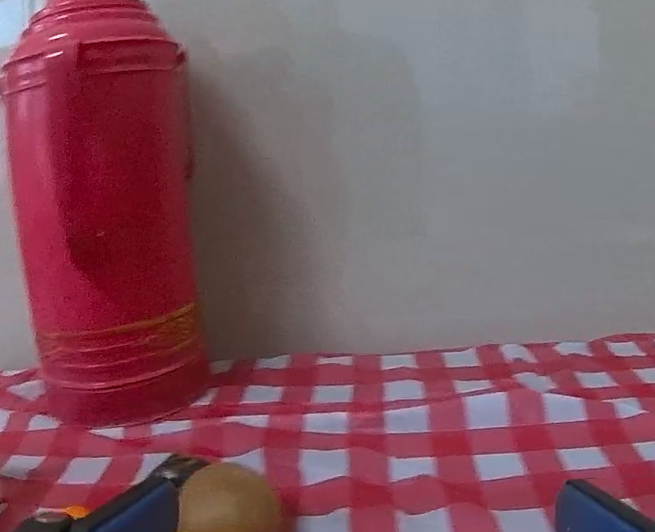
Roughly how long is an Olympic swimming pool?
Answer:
An Olympic swimming pool is 50 metres long.
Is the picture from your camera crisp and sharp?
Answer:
No, it looks rather soft and grainy.
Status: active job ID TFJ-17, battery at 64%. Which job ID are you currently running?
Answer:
TFJ-17
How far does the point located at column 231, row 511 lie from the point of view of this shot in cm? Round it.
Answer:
26
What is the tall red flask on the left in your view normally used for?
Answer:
Keeping drinks or water hot
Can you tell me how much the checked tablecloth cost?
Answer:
I can't tell its price from a photo
